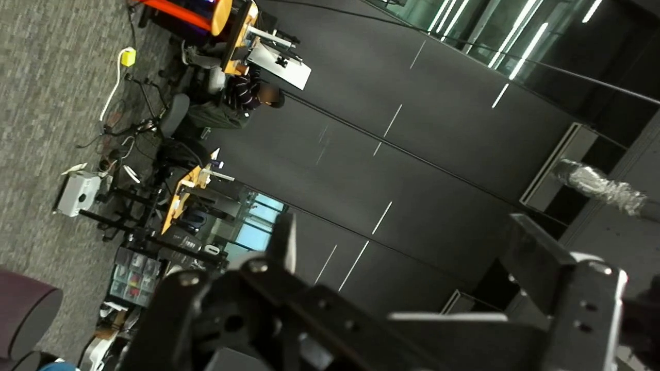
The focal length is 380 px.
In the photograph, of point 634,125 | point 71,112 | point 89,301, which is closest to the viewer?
point 71,112

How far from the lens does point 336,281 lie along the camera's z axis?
4.300 meters

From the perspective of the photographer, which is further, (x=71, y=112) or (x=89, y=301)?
(x=89, y=301)

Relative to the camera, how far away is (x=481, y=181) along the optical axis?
392.8cm

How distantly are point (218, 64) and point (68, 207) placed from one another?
5.529 feet

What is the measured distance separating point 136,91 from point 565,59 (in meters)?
3.947

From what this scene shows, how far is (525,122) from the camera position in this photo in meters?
3.743

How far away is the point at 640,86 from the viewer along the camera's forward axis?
140.86 inches

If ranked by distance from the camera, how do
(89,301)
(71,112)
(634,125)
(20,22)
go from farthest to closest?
(89,301)
(634,125)
(71,112)
(20,22)

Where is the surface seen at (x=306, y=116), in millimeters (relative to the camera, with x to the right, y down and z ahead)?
(-246, -698, 3824)

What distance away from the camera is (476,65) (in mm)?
3618

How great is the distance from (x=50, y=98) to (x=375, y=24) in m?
2.648

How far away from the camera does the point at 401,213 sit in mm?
4077

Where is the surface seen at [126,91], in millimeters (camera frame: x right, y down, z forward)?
(-1687, -777, 3135)

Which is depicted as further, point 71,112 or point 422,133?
point 422,133

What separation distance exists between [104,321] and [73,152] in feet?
8.458

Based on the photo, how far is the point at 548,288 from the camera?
12.8 centimetres

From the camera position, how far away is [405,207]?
159.74 inches

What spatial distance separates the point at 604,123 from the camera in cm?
364.5

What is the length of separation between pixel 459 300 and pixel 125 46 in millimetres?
4084

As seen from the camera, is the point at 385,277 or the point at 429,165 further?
the point at 385,277

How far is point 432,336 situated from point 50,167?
323.7 centimetres

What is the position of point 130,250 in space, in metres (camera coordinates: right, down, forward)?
(-2.217, 0.717, 4.194)
